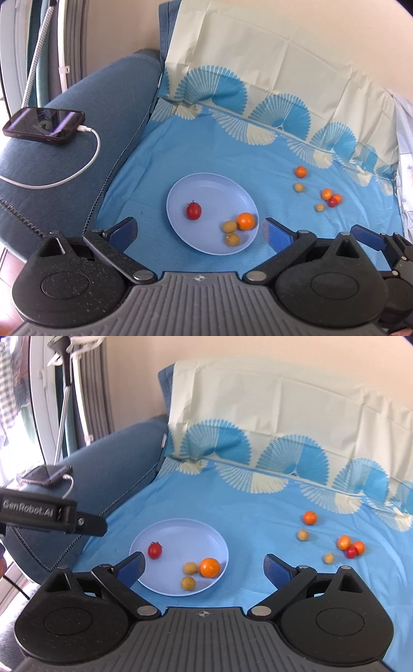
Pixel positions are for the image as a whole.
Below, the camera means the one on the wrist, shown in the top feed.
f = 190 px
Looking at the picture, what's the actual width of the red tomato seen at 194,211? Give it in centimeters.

3.0

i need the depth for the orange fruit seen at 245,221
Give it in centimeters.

36.4

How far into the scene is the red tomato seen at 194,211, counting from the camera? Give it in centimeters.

35.8

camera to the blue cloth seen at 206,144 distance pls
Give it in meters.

0.545

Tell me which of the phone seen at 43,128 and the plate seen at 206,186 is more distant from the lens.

plate

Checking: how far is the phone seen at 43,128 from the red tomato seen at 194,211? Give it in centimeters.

30.1

